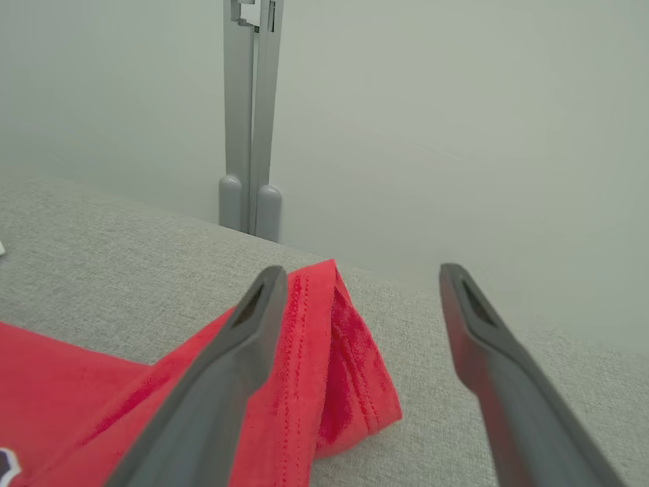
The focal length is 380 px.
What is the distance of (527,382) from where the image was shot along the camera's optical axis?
68mm

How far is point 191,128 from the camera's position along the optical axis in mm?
604

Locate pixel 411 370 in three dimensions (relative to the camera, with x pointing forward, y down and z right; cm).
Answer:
(24.1, 8.1, 5.5)

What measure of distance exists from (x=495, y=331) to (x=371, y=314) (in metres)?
0.200

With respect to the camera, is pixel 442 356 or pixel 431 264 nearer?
pixel 442 356

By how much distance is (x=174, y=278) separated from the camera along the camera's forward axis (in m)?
0.270

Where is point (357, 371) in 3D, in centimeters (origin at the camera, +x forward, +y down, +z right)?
(17.6, 5.9, 1.6)

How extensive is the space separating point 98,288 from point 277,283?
200 mm

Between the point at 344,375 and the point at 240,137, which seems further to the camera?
the point at 240,137

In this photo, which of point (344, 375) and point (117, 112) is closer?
point (344, 375)

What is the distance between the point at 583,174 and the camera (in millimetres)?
497

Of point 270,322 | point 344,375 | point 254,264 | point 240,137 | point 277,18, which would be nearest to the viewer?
point 270,322

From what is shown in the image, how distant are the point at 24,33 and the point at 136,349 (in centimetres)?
62.5

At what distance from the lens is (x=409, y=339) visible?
263 mm

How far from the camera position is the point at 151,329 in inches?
9.06

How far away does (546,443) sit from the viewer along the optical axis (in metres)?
0.058

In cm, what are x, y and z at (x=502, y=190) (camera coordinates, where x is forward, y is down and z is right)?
(53.7, -7.6, 25.7)

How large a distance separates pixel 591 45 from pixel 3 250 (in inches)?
23.05

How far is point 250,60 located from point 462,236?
0.403 metres

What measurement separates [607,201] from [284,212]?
0.485 metres

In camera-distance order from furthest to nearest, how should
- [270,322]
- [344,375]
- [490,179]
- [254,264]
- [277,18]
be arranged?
1. [490,179]
2. [277,18]
3. [254,264]
4. [344,375]
5. [270,322]

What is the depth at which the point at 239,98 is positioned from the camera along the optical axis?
559 millimetres

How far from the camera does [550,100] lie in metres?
0.457
